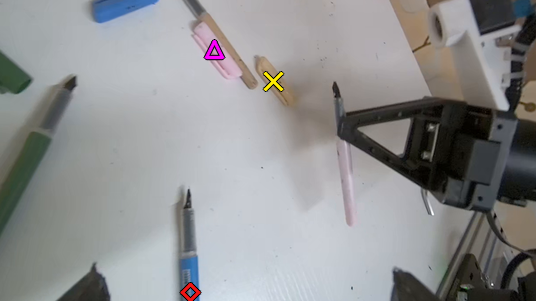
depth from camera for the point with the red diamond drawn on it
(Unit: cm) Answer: 19.5 cm
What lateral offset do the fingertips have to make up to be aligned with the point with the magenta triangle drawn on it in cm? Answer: left: 2.9 cm
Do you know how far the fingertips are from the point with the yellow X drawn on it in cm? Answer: 23.9 cm
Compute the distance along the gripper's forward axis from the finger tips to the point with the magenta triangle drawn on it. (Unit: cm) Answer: 21.4 cm
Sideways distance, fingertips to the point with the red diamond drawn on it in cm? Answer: left: 3.8 cm
